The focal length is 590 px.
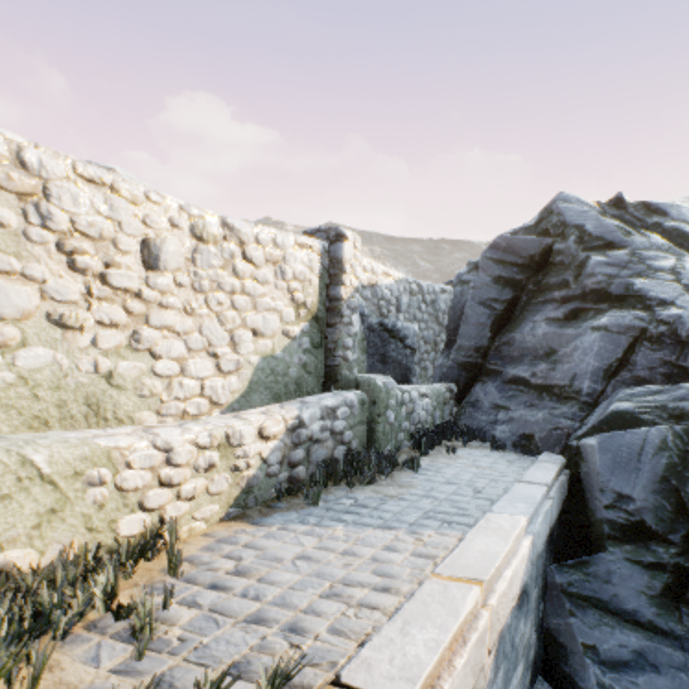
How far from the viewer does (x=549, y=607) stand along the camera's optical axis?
7.00 metres

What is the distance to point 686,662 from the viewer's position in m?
5.96

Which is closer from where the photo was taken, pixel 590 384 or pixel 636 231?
pixel 590 384

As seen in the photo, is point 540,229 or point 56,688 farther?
point 540,229

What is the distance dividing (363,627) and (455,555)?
1.12 meters

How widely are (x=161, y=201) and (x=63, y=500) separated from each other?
3.01m

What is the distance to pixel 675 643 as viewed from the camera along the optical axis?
20.1 feet

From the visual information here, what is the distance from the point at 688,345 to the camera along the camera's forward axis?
7.96m

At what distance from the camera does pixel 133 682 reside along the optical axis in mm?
2729

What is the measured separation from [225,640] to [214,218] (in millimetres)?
4422

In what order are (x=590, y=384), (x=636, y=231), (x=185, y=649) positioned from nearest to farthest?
(x=185, y=649) < (x=590, y=384) < (x=636, y=231)

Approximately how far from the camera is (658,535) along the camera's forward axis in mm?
6689

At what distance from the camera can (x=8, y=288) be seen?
174 inches

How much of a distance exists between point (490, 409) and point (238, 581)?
7467 millimetres

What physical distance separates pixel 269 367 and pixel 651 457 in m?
4.82

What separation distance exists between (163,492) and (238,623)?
1527 millimetres

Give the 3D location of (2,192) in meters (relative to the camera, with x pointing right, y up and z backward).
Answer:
(-2.33, 1.01, -4.40)

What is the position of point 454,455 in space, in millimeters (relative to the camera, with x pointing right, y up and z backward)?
(1668, -1714, -8672)

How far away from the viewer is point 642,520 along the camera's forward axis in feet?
22.1

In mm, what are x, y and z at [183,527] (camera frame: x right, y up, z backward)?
(-1306, -1516, -4770)

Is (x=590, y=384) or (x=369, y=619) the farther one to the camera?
(x=590, y=384)

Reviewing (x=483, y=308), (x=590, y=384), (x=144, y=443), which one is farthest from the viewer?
(x=483, y=308)

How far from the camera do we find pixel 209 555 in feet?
14.4
